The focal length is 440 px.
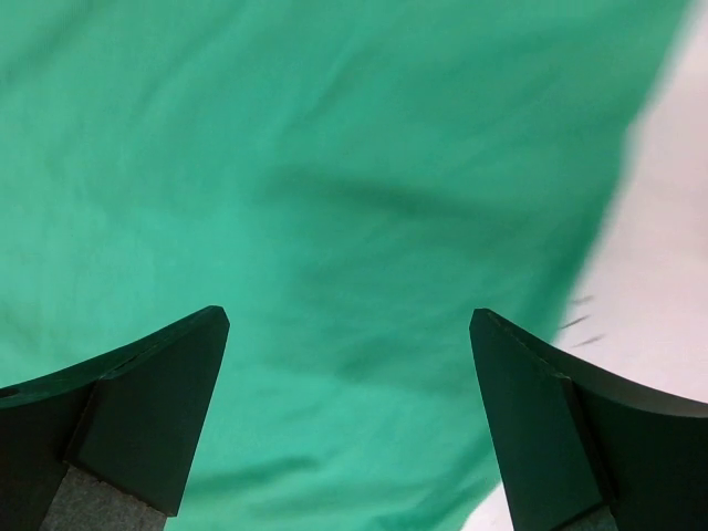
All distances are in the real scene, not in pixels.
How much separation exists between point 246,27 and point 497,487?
0.836 feet

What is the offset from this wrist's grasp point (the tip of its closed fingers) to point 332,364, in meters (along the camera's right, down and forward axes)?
(-0.010, 0.031, 0.064)

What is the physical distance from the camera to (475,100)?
0.574 feet

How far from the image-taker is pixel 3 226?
0.19m

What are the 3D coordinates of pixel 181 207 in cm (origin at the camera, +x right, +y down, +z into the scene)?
(-7.8, -2.4, 18.6)

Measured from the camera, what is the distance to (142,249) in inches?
7.51

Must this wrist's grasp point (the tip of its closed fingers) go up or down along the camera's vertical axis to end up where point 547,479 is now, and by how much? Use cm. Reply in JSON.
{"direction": "down", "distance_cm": 2.6}

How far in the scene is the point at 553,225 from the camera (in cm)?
19.2

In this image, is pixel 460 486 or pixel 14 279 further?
pixel 460 486

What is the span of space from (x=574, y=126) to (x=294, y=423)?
0.19 metres

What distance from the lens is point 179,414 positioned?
114 millimetres

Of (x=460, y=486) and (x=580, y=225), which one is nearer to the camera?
(x=580, y=225)

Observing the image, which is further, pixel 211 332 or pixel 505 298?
pixel 505 298

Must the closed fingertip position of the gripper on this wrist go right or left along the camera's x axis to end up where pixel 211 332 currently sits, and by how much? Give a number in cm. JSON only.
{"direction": "left", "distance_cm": 4.3}

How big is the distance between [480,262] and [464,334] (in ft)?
0.12

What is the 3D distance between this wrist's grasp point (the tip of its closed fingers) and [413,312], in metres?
0.06

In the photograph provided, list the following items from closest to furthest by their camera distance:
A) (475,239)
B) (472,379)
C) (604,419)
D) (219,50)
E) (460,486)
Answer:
(604,419) < (219,50) < (475,239) < (472,379) < (460,486)

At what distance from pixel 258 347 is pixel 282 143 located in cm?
9.8

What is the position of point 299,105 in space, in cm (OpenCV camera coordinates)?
(-2.6, -6.3, 17.4)

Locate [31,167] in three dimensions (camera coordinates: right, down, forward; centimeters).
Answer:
(-14.0, -4.0, 18.0)

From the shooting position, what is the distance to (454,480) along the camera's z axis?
23.3cm

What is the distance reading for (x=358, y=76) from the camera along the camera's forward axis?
0.562 ft

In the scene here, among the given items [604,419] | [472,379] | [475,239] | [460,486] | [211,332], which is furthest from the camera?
[460,486]

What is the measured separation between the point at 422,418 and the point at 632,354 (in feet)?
0.36

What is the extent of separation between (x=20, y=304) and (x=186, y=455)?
14.5 cm

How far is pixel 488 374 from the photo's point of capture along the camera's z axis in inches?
5.10

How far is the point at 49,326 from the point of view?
0.676ft
